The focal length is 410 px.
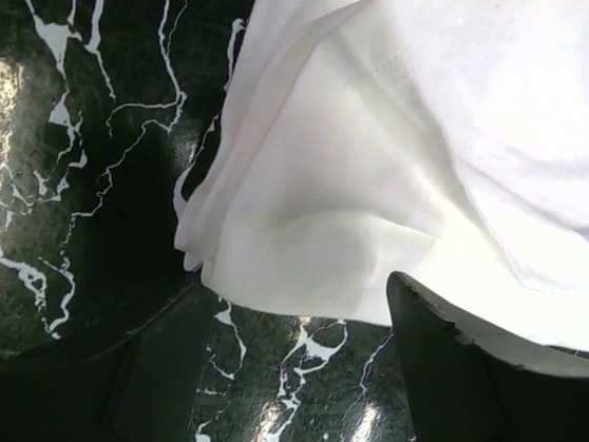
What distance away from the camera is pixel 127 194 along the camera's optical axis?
0.438ft

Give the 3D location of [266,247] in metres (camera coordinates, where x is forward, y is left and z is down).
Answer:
(0.155, 0.010, 0.010)

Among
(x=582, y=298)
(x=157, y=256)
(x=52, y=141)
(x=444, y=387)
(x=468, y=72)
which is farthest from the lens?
(x=582, y=298)

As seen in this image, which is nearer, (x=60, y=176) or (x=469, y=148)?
(x=60, y=176)

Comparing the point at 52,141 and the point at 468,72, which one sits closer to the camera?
the point at 52,141

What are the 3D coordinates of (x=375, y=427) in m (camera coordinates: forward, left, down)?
(0.215, -0.043, 0.111)

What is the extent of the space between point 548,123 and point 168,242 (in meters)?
0.179

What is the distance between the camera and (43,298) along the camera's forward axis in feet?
0.436

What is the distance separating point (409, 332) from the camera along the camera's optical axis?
122 mm

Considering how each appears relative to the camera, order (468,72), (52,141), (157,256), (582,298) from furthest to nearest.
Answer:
(582,298) → (468,72) → (157,256) → (52,141)

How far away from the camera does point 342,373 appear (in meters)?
0.194

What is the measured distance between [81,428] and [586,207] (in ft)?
0.821

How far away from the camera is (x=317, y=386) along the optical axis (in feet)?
0.624

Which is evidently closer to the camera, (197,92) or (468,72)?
(197,92)

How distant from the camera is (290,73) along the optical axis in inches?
5.57

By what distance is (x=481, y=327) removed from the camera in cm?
9.2

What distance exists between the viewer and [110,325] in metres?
0.092

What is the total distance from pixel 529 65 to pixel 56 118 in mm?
185

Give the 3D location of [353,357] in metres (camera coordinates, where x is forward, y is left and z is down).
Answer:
(0.193, -0.028, 0.065)

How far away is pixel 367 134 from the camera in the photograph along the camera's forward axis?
0.159 metres

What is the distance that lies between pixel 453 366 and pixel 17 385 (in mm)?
77

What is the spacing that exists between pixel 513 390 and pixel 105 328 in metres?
0.081

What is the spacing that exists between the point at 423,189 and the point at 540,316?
12.7 cm
